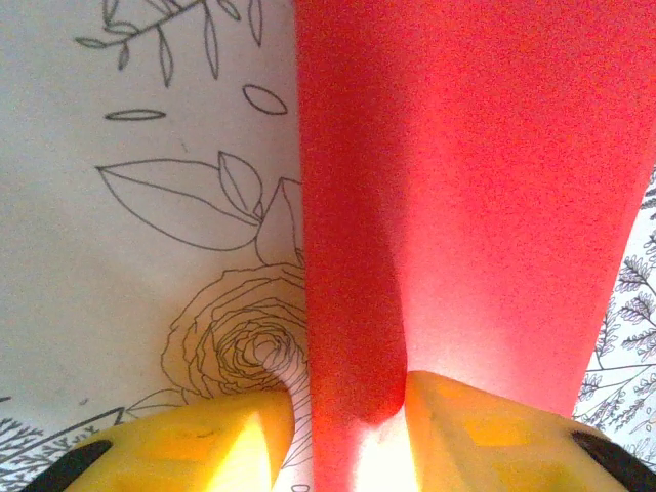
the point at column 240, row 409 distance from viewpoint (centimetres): 7.4
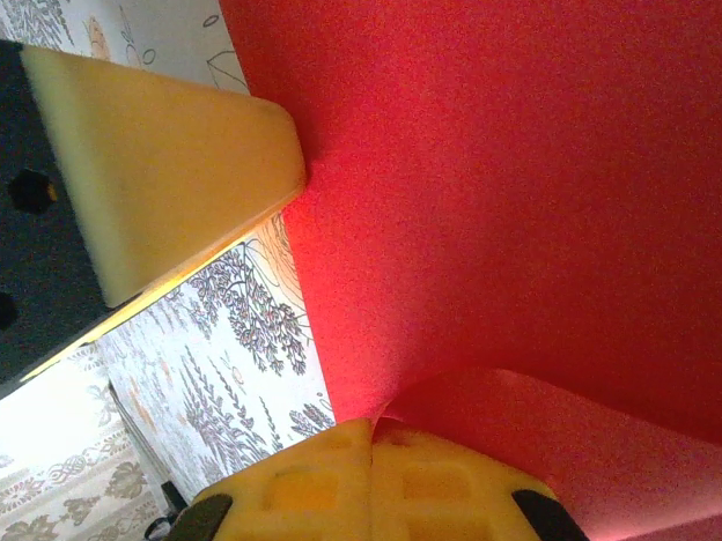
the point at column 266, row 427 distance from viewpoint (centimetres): 16.8
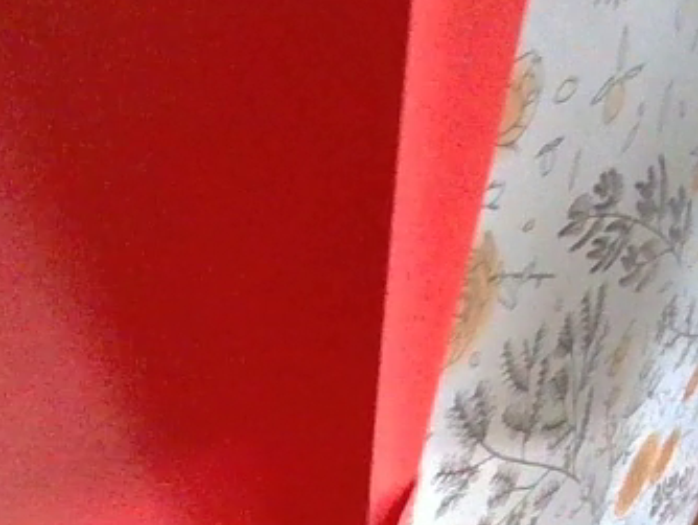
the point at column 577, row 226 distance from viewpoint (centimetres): 19.0
